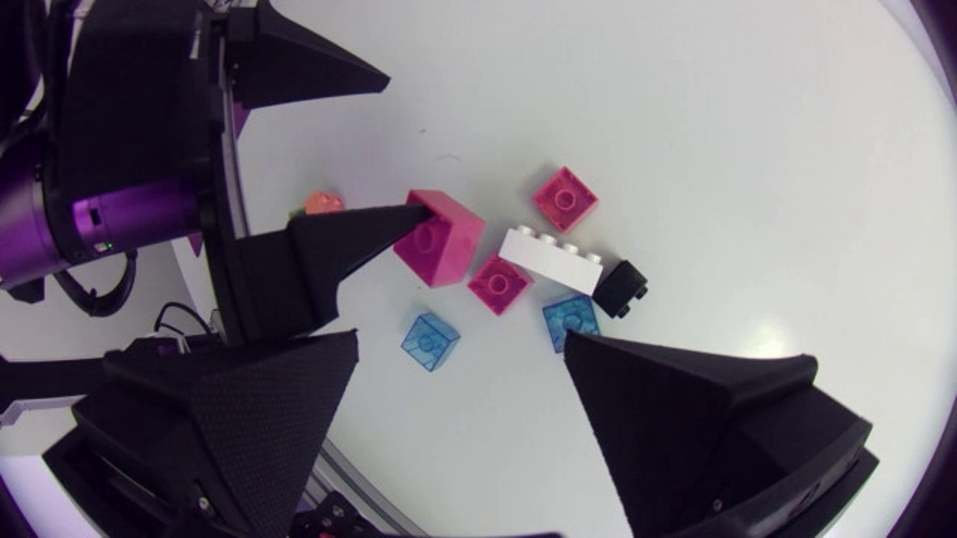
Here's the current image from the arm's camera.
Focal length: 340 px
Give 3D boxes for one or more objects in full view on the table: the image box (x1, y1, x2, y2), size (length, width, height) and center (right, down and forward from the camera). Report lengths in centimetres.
pink block: [532, 167, 598, 232], [3.2, 3.1, 2.3], [5.8, -4.4, 21.5] cm
translucent blue toy brick: [402, 312, 461, 372], [3.5, 3.3, 2.3], [-3.2, 5.3, 25.1] cm

